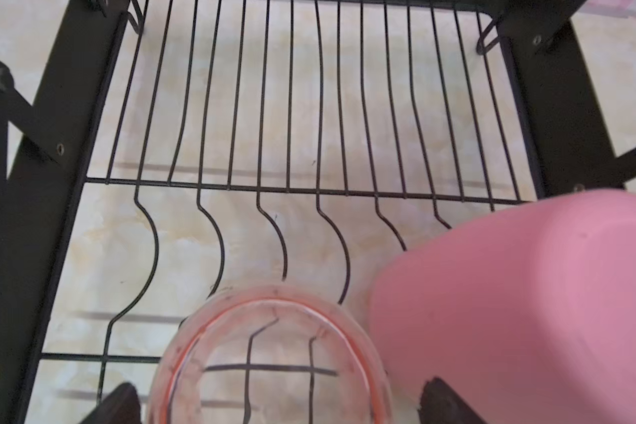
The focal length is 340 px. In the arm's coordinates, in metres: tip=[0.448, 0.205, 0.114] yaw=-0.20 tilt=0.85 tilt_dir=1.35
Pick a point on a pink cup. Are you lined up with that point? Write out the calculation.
Pink cup: at (578, 309)
Where the gripper would land if it went straight down: (269, 378)
Gap right in the image ≈ 0.073 m
Gap up in the image ≈ 0.020 m
Image right, in the arm's axes = (cos(yaw), sin(yaw)) = (cos(-0.20), sin(-0.20)) = (0.980, -0.199)
Image up, in the arm's axes = (-sin(yaw), cos(yaw)) = (0.199, 0.980)
Move = gap right × image right + gap up × image up = 0.073 × (0.980, -0.199) + 0.020 × (0.199, 0.980) = (0.076, 0.005) m
New position = tip + move = (0.448, 0.205) + (0.076, 0.005) = (0.524, 0.210) m
Length of the move = √(0.076² + 0.005²) = 0.076 m
Lined up (within 0.02 m)? 0.076 ≥ 0.02, so no
